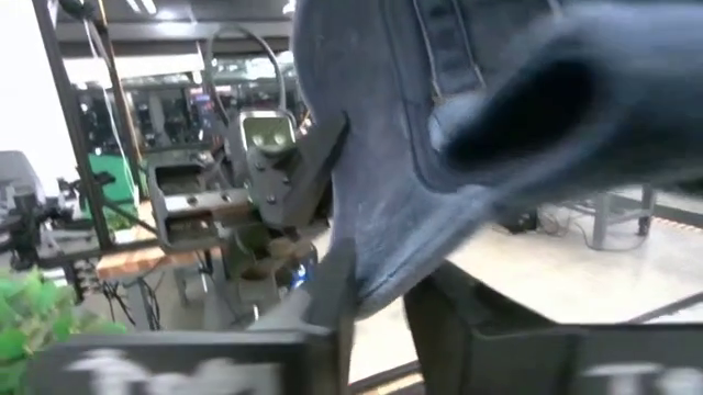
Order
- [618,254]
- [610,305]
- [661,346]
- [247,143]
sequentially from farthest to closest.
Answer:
[618,254] > [610,305] > [247,143] > [661,346]

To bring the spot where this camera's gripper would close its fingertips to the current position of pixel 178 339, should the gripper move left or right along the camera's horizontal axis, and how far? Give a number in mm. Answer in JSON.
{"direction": "left", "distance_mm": 27}

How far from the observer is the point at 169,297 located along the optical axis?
2.425 metres

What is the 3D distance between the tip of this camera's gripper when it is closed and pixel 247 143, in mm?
148

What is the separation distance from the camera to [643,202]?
2.949 m

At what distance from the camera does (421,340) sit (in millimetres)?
86

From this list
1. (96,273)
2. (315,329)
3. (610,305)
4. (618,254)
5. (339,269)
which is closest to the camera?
(315,329)

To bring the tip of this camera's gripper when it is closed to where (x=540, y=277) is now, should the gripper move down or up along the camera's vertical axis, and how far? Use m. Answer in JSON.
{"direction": "down", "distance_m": 0.543}

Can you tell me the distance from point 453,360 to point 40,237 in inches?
77.18

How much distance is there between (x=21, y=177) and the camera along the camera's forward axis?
1.634 m

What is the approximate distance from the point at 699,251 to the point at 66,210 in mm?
3980

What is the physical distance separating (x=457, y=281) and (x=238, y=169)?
19.2 cm

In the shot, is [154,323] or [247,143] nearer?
[247,143]

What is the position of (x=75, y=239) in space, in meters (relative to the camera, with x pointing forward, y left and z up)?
(1.517, 1.180, -0.188)

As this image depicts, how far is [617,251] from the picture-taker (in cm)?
267.8

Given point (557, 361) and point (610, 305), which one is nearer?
point (557, 361)

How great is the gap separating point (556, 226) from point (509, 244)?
531mm

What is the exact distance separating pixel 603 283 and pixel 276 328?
113.26 inches

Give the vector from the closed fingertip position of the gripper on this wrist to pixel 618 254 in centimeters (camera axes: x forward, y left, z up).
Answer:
(253.3, -201.3, -41.5)

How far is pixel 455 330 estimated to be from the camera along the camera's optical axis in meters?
0.066

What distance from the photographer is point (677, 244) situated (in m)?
2.702

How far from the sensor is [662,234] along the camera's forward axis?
287.3 cm

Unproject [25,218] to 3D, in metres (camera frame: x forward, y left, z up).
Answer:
(1.517, 1.393, -0.098)

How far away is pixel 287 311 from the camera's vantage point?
62mm

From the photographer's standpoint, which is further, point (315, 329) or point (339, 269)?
point (339, 269)

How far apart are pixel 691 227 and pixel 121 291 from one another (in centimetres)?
408.8

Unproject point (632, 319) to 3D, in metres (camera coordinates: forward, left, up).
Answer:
(1.972, -1.585, -0.693)
